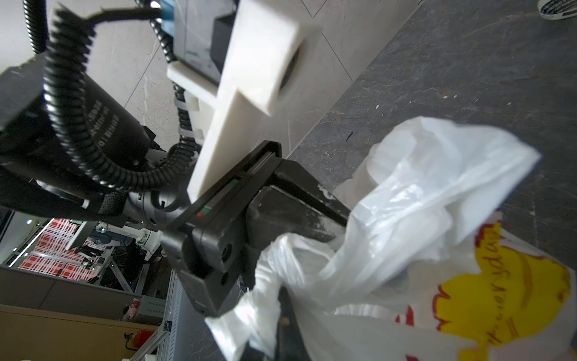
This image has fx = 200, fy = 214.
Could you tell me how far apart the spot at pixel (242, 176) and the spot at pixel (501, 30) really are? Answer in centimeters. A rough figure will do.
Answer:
roughly 51cm
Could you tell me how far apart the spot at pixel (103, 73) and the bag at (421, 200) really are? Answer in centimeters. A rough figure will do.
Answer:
roughly 68cm
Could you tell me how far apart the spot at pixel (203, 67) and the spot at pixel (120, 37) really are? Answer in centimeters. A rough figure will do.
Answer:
roughly 58cm
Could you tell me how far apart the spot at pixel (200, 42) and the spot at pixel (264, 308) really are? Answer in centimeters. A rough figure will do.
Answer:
roughly 9cm
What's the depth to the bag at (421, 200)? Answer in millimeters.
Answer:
roughly 60mm
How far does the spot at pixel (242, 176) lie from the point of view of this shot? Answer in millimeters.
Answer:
roughly 112mm
